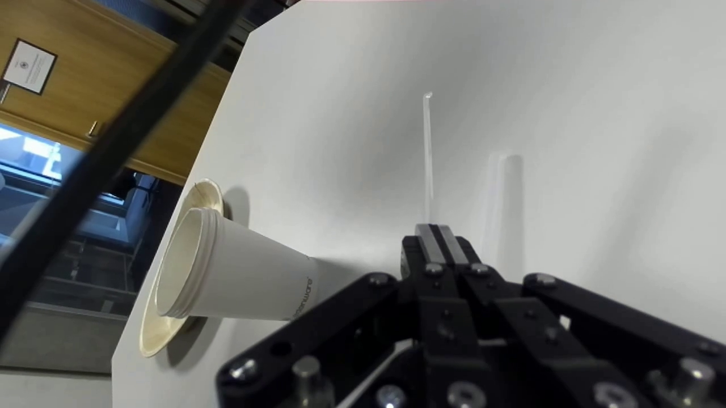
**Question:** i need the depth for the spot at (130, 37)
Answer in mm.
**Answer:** approx. 2915 mm

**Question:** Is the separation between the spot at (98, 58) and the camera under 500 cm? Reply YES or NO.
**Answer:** YES

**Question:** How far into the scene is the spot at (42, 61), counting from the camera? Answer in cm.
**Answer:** approx. 267.6 cm

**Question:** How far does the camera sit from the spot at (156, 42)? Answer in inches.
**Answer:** approx. 118.5 in

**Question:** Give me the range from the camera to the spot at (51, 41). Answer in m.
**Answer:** approx. 2.682 m

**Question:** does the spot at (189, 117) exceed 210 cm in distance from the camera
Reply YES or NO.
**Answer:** YES

